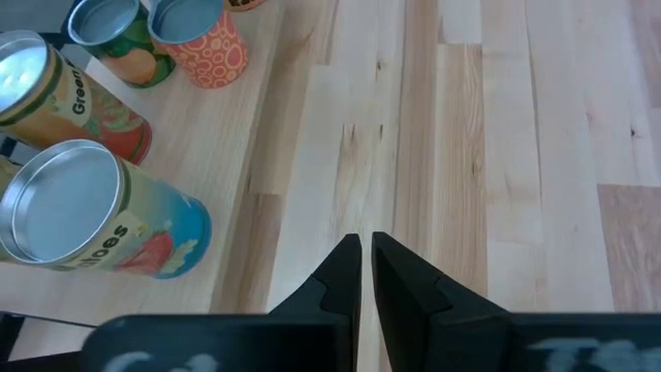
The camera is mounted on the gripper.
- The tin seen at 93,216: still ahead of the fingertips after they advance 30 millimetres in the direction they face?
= Yes
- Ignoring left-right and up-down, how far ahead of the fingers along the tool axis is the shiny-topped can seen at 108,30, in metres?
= 0.214
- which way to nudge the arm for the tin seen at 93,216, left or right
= left
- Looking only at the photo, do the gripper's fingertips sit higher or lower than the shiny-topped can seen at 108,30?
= Lower
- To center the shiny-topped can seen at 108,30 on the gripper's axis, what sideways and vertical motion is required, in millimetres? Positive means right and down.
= [-203, -87]
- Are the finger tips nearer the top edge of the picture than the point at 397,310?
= Yes
